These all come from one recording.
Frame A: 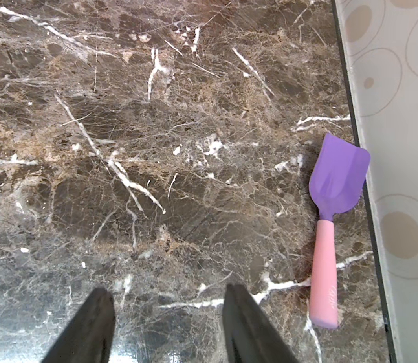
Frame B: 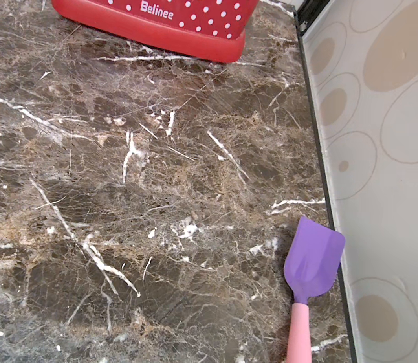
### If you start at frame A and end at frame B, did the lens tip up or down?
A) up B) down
A

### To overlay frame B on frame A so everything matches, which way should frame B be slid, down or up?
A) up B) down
A

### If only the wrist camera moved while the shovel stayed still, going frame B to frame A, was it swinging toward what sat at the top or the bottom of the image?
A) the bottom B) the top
A

